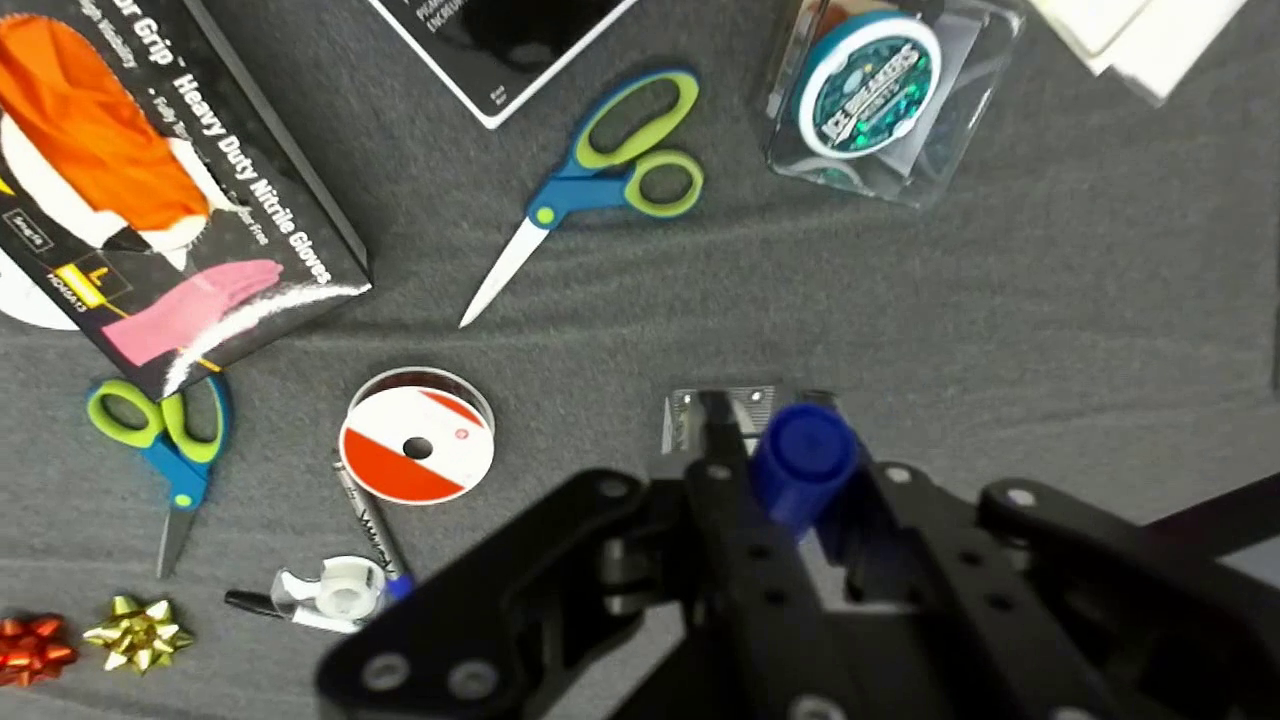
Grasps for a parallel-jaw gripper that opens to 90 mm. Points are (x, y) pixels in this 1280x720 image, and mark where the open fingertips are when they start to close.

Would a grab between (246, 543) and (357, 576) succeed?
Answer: No

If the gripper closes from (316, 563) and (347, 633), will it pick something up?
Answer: Yes

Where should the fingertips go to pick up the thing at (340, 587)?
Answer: [[319, 564], [345, 631]]

